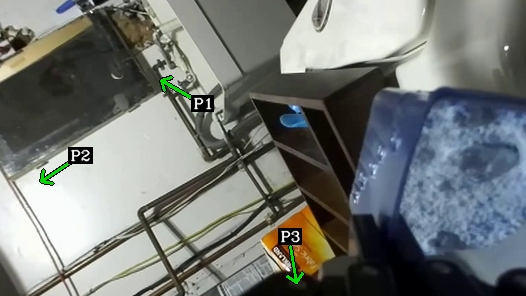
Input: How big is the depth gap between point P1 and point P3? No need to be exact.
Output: 9 ft.
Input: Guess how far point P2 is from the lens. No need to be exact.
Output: 9 ft.
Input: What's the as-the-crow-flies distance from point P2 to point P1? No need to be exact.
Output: 3 ft.
